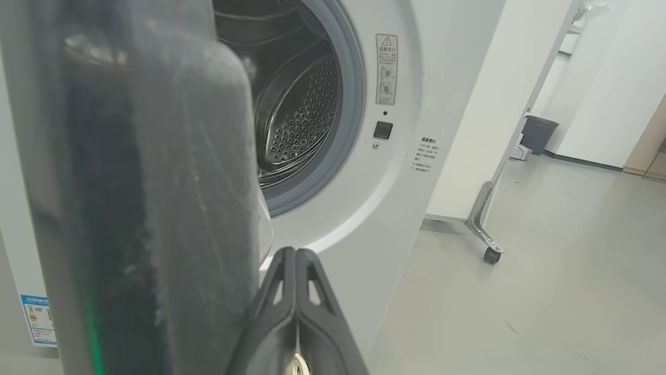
Could you estimate how far the spot at (296, 180) is from the camera? Report lengths in inches. Round it. Roughly 18 inches
How far into the scene is the spot at (575, 362), counting from the camera? Report lengths in inches. Round it. Roughly 32 inches
What is the true 3D distance from the spot at (575, 362) to the spot at (510, 116)? Report lengths in inches. Round it. Roughly 25 inches
Work out which of the spot at (608, 209) and the spot at (255, 17) is closer to the camera. The spot at (255, 17)
what depth is the spot at (374, 84) at
Report lengths in inches. Round it. Roughly 16 inches
Distance of the spot at (522, 293) from the lens? Report lengths in inches. Round it. Roughly 40 inches
